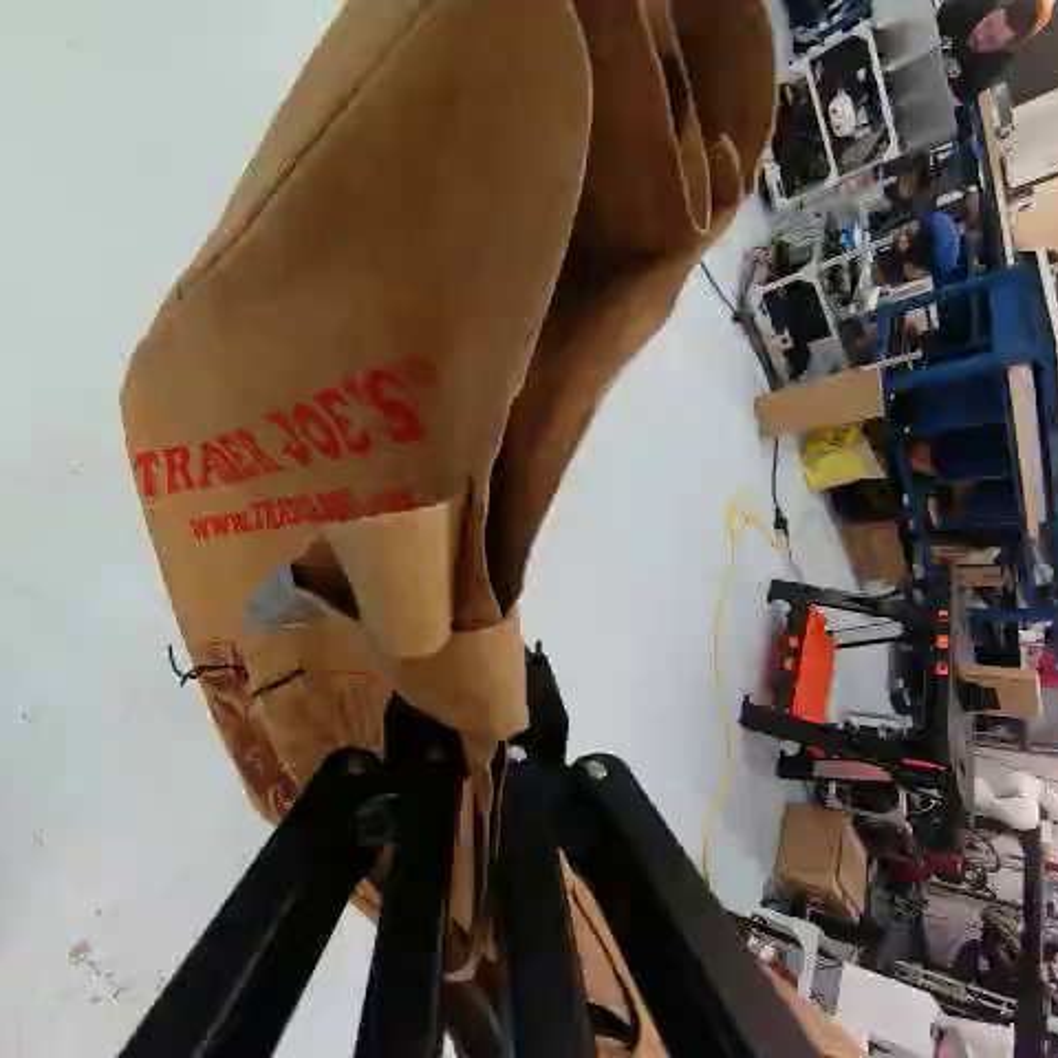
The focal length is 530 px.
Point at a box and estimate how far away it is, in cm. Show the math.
Position in the image: (823, 865)
Edges: (818, 900), (831, 810)
Apparent span = √((831 − 818)² + (900 − 810)²) = 91 px
True span ≈ 37.0 cm
Distance = focal length × true span ÷ apparent span = 530 × 37.0 ÷ 91 = 215.5 cm
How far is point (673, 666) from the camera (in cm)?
181.6
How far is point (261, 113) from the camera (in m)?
0.994
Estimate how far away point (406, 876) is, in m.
0.101
